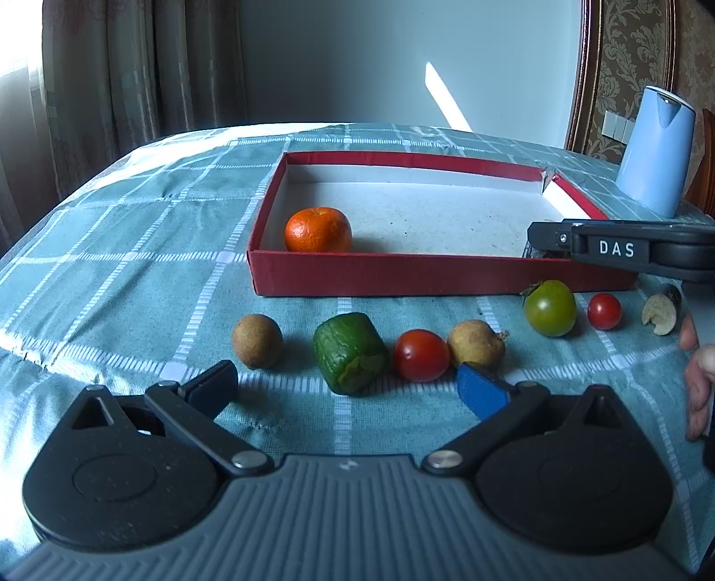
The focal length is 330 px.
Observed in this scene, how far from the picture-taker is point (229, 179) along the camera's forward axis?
1.161ft

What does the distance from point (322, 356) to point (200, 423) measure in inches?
2.92

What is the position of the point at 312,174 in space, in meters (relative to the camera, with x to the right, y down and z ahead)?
(-0.037, -0.112, 0.332)

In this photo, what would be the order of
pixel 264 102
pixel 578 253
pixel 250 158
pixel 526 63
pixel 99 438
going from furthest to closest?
pixel 264 102 → pixel 526 63 → pixel 250 158 → pixel 578 253 → pixel 99 438

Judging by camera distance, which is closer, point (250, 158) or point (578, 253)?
point (578, 253)

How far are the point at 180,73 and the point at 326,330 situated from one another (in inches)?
39.53

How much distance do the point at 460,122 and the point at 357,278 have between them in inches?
42.05

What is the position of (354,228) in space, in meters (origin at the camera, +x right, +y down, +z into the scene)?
(0.005, -0.044, 0.264)

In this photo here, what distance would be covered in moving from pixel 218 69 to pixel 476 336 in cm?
128.0

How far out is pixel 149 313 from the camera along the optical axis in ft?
0.60

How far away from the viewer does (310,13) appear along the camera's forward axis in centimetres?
89.1

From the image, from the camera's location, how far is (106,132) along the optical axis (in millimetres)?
621

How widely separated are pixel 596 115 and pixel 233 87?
4.310 feet

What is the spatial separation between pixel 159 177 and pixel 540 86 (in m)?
1.13

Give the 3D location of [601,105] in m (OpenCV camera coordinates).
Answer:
(0.824, -0.577, 0.725)

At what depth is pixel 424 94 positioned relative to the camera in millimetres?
996

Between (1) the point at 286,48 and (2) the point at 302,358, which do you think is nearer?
(2) the point at 302,358

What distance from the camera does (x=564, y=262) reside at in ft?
0.61

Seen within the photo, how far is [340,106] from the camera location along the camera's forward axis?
3.592ft

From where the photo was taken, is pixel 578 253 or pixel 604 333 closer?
pixel 578 253

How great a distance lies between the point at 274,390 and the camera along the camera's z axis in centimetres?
15.0

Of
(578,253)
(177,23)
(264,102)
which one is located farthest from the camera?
(264,102)

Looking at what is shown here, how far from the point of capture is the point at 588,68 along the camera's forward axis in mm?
665
